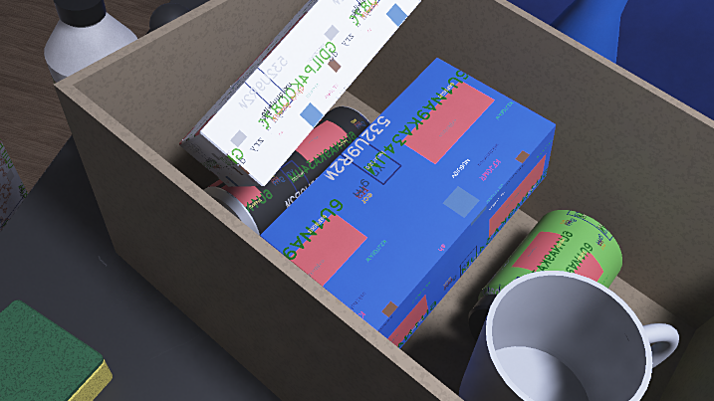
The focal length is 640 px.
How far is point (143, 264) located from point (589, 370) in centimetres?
30.2

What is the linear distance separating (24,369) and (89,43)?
0.698 ft

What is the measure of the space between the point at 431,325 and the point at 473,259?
0.273 feet

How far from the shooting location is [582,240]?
444 millimetres

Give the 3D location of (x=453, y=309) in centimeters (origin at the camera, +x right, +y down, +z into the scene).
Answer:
(7.3, 8.3, 48.0)

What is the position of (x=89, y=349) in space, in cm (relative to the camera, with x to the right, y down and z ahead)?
(-16.5, 9.2, 40.1)

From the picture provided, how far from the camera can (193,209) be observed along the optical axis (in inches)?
12.65

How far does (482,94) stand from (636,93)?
0.101 m

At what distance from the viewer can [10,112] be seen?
1.599 meters

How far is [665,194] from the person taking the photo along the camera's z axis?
437 mm

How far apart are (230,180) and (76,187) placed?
0.697 ft

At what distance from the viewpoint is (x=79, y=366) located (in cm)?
39.5

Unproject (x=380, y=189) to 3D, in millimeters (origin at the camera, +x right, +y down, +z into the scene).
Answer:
(14, -7, 383)

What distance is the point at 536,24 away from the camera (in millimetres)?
426

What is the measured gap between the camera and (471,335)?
1.537 ft

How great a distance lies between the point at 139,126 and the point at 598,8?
30.8cm

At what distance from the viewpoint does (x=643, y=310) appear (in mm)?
497

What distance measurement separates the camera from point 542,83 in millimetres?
451
